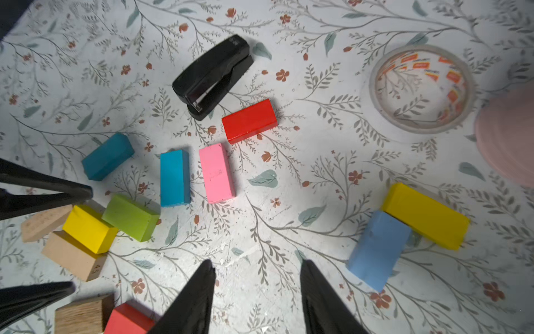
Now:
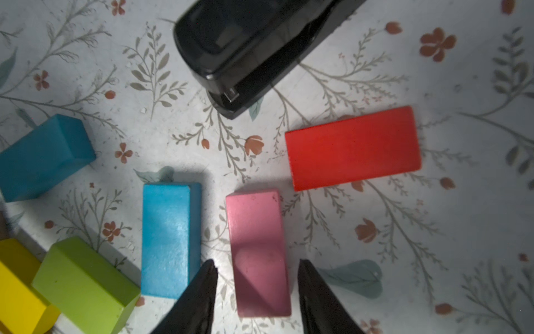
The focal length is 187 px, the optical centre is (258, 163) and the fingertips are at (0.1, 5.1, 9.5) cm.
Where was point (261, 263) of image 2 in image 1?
[216, 175]
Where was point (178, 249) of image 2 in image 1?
[178, 181]
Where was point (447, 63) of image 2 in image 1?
[287, 81]
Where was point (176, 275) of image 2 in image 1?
[178, 194]
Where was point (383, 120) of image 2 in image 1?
[259, 105]
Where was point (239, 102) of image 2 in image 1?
[202, 111]
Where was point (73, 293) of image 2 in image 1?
[124, 216]
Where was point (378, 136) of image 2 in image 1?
[258, 112]
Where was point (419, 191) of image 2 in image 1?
[286, 134]
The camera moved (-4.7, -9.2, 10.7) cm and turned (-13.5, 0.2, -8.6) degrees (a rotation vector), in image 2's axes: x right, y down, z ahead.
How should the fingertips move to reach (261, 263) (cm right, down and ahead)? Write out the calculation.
Match in image 1: (216, 175)
Lens distortion: small
With the camera's turn undone = (216, 175) rotated by (13.5, -0.2, 8.6) degrees = (217, 124)
Disparity in y = 124 − 263 = -139 px
Pixels from centre = 124 − 163 = -39 px
Depth = (focal length × move down − pixels from centre × move ahead) / disparity = (187 × (-9.2) − (-39) × 10.7) / (-139) = (-1720.4 − (-417.3)) / (-139) = -1303.1 / (-139) = 9.4 cm
Right of the camera ≈ 0.1 cm
Down from the camera ≈ 4.6 cm
From the fingertips = (right, down, depth) − fingertips = (0.1, 4.6, 9.4) − (0.1, 5.1, 9.5) = (0.0, -0.5, -0.1) cm
Is that point where the fingertips would close? yes
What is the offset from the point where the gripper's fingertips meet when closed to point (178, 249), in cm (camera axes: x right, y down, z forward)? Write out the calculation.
Match in image 1: (178, 181)
Lens distortion: small
With the camera's turn undone = (178, 181) rotated by (13.5, -0.2, 8.6) degrees = (178, 124)
Disparity in y = 124 − 249 = -125 px
Pixels from centre = 124 − 163 = -39 px
Depth = (focal length × move down − pixels from centre × move ahead) / disparity = (187 × (-9.2) − (-39) × 10.7) / (-125) = (-1720.4 − (-417.3)) / (-125) = -1303.1 / (-125) = 10.4 cm
Right of the camera ≈ -4.5 cm
Down from the camera ≈ 4.4 cm
From the fingertips = (right, down, depth) − fingertips = (-4.5, 4.4, 10.4) − (0.1, 5.1, 9.5) = (-4.6, -0.7, 0.9) cm
Is that point where the fingertips would close? maybe
